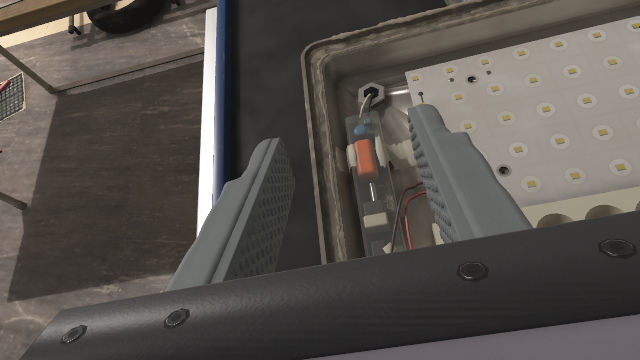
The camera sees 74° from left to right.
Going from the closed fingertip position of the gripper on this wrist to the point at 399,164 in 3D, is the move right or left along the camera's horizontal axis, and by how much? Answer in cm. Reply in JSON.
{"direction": "right", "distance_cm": 3.4}

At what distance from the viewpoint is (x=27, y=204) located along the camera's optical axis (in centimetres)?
165.3

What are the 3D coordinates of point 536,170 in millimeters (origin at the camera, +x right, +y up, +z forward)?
(115, 5, 226)

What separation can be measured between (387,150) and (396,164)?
0.010m

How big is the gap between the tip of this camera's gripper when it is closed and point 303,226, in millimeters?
92

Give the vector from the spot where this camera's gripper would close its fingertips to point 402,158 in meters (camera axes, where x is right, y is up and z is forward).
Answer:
(0.036, -0.001, 0.063)

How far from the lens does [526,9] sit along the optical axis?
0.257 meters

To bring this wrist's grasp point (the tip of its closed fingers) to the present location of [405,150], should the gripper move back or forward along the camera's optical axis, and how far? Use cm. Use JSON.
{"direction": "forward", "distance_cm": 6.5}

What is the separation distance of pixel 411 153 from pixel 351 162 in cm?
3.7

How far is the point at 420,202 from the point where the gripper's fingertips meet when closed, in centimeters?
7.1

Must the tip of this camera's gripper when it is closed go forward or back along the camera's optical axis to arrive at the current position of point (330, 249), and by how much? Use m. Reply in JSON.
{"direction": "forward", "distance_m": 0.033}

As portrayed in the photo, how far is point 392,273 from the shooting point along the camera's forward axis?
71mm

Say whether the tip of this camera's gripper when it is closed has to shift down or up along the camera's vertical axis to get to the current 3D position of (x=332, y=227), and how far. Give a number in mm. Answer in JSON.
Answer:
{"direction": "down", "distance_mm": 39}

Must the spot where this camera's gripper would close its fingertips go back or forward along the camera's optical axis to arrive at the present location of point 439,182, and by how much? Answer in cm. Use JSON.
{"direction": "back", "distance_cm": 7.0}

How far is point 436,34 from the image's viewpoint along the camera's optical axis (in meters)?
0.267

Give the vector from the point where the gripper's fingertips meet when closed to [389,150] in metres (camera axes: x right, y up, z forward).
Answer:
(0.028, 0.003, 0.066)

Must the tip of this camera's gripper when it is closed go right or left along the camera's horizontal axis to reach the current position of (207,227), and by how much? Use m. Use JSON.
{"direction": "left", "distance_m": 0.045}

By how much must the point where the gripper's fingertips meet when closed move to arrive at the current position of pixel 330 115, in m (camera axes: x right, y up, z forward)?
(-0.006, 0.025, 0.072)

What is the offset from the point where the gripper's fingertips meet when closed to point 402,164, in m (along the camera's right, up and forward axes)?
(0.035, -0.005, 0.062)
